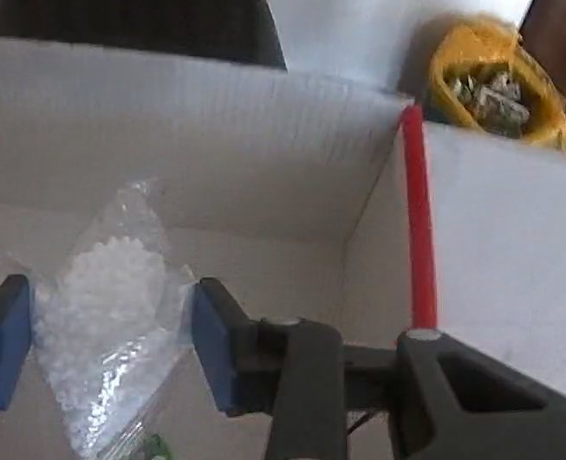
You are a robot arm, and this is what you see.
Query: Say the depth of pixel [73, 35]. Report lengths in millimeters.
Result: 825 millimeters
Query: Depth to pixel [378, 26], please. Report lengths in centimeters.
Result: 118.5 centimeters
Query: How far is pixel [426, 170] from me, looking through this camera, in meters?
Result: 0.224 meters
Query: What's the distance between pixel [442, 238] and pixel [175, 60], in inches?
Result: 7.3 inches
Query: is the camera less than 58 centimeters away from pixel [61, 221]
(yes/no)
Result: yes
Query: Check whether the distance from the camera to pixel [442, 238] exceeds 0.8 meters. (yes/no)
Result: no
